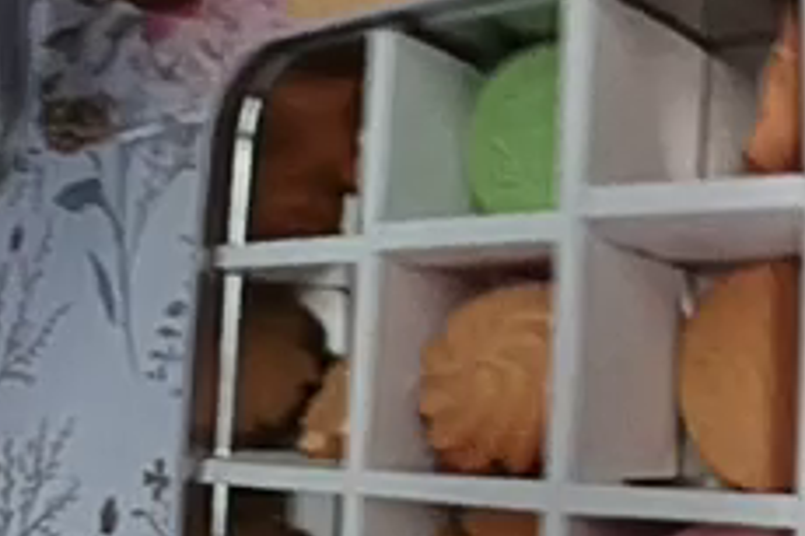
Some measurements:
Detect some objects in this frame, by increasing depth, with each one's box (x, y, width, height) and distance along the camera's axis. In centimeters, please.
1. brown cookie: [746, 4, 59, 171], 18.9 cm
2. brown cookie: [676, 263, 126, 227], 20.9 cm
3. brown cookie: [416, 284, 137, 192], 21.8 cm
4. brown cookie: [298, 361, 52, 101], 25.1 cm

